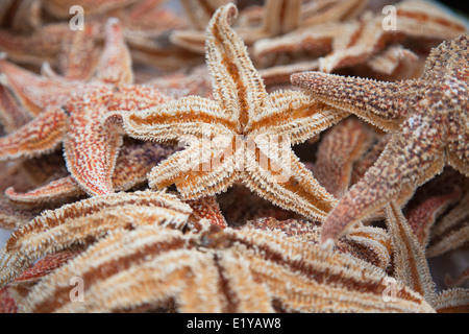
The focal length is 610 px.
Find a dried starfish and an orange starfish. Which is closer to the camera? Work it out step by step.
Dried starfish: pixel (216, 275), depth ≈ 23.4 cm
Orange starfish: pixel (238, 132), depth ≈ 28.9 cm
Depths: 23.4 < 28.9
Closer: dried starfish
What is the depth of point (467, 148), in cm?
25.5
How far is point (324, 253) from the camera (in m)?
0.250
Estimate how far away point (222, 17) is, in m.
0.301
